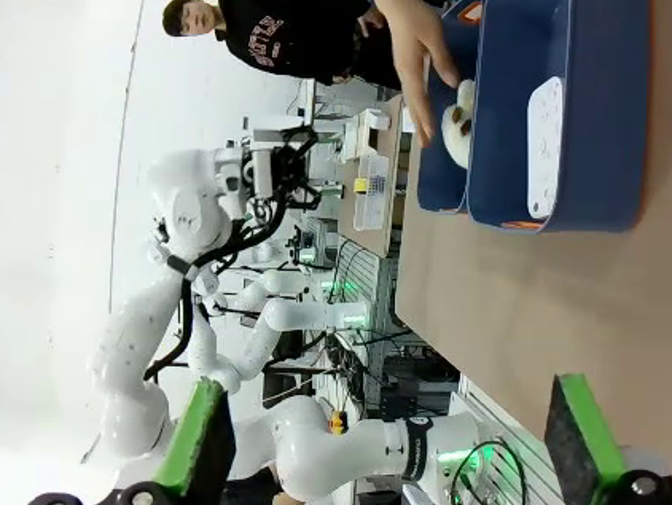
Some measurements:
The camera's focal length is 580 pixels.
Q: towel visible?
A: no
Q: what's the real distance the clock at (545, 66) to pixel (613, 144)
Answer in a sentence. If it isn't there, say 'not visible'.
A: not visible
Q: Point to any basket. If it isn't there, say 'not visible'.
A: (605, 82)
